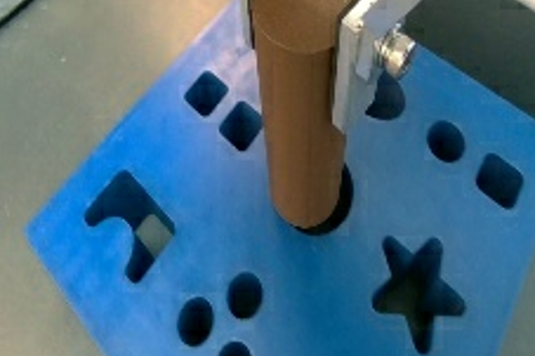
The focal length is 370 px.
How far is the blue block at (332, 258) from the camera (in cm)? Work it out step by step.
Real size ≈ 24.4 cm
Edge pixels: (79, 169), (508, 320)
Apparent size = √((508 − 79)² + (320 − 169)²) = 455 px
Depth = focal length × real size / apparent size = 370 × 24.4 / 455 = 19.8 cm
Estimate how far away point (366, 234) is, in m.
0.198
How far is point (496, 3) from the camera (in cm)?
25.3
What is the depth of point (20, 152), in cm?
28.9
